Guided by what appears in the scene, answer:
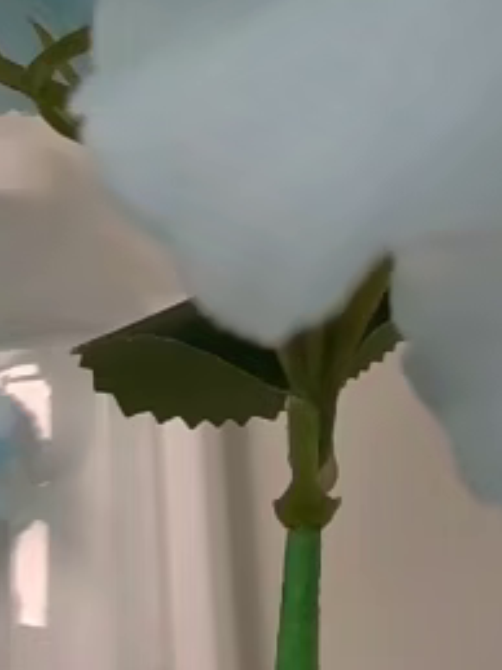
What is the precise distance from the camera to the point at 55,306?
317 mm

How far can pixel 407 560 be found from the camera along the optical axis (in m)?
0.34

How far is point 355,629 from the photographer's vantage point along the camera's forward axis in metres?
0.33

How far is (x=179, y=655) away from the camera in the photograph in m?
0.30

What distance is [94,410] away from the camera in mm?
346

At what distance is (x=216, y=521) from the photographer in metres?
0.31

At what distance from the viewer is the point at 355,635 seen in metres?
0.33
